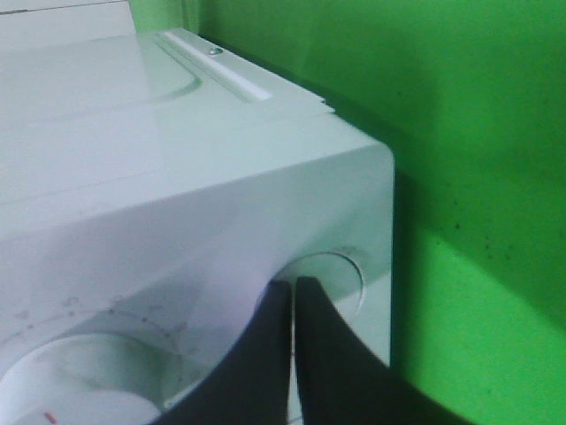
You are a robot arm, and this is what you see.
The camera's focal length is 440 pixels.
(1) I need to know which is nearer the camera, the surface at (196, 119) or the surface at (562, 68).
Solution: The surface at (562, 68).
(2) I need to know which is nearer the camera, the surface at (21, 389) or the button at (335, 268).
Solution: The surface at (21, 389).
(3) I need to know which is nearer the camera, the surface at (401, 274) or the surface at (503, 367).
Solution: The surface at (503, 367).
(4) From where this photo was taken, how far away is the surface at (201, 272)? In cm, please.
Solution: Around 10.6 centimeters.
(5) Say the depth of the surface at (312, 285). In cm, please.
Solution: Around 11.2 centimeters.
